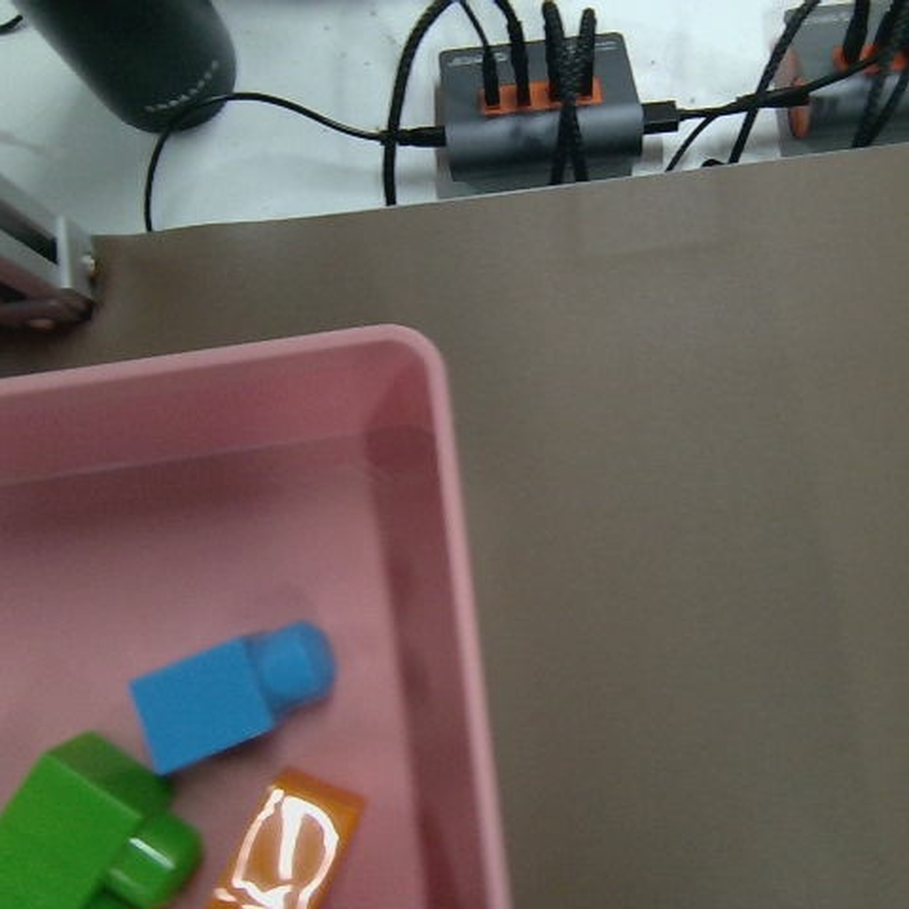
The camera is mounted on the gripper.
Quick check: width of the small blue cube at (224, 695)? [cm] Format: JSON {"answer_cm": 3.1}
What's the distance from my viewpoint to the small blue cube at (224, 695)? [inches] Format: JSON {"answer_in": 10.9}
